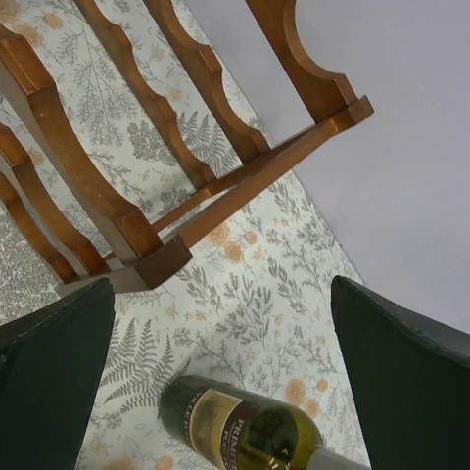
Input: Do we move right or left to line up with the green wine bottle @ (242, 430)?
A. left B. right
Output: B.
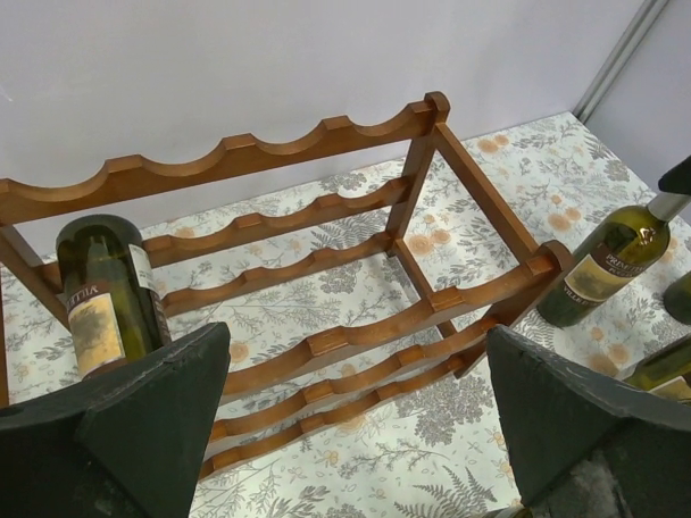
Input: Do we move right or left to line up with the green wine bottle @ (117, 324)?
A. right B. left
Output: B.
